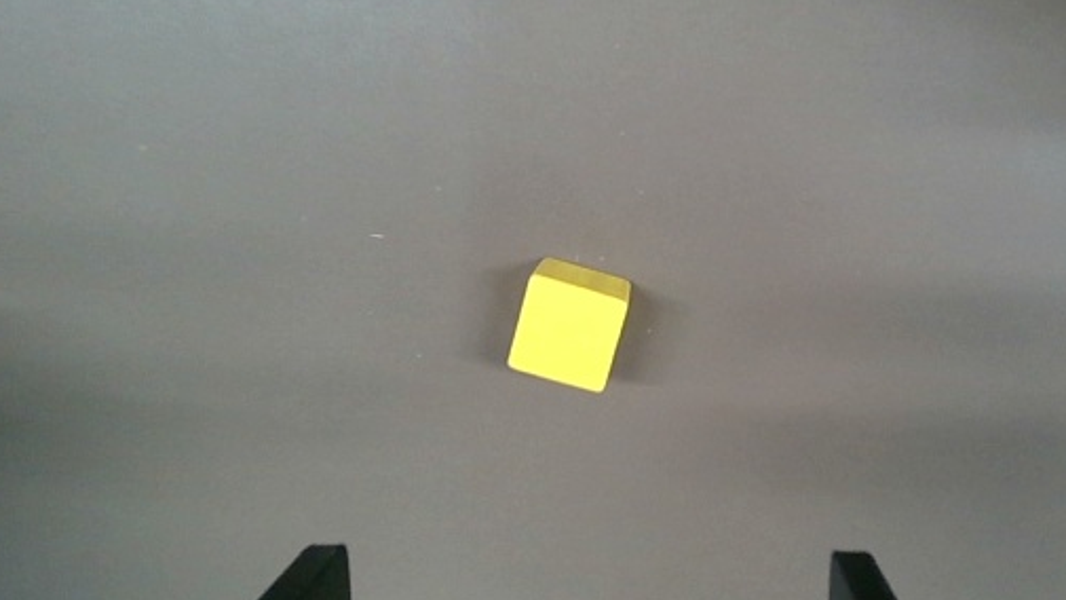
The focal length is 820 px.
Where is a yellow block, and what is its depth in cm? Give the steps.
Position in the image: (573, 311)
Opposite edges: (522, 311), (620, 338)
Apparent size = √((620 − 522)² + (338 − 311)²) = 102 px
Real size ≈ 4.9 cm
Depth = focal length × real size / apparent size = 820 × 4.9 / 102 = 39.4 cm
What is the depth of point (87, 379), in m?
0.455
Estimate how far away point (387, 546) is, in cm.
47.4
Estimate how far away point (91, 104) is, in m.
0.424
